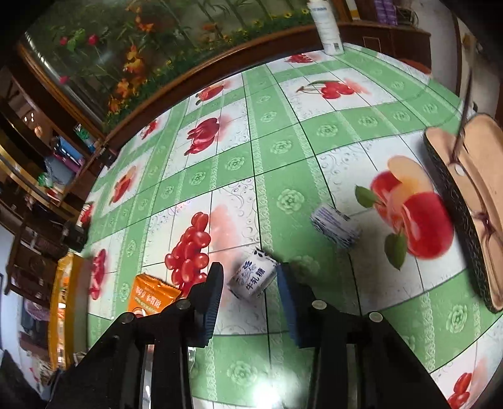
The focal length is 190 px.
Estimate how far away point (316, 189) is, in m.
0.15
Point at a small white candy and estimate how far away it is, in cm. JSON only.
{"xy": [253, 277], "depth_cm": 11.7}
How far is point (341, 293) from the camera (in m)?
0.10
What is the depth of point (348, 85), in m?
0.20
